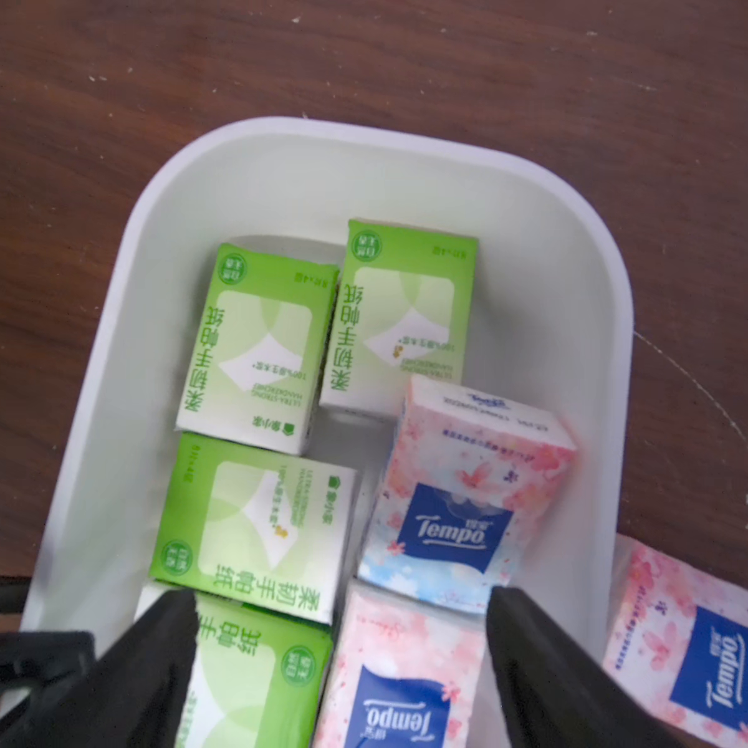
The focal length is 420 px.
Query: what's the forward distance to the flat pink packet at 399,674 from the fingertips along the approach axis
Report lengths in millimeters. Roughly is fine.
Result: 28 millimeters
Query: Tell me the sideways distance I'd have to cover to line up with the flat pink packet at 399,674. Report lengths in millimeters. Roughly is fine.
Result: Right by 25 millimeters
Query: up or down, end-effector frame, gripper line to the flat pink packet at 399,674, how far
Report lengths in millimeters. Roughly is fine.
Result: Down by 67 millimeters
